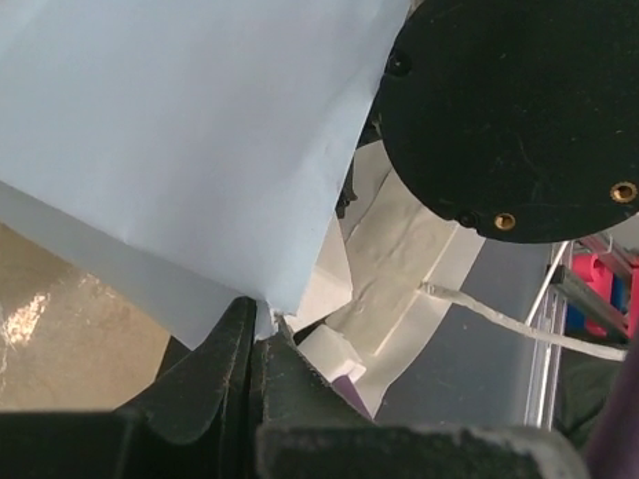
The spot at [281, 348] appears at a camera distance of 4.1 in.
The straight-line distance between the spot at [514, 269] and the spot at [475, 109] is 25.8 in.
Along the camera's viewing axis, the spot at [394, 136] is 6.4 in out.
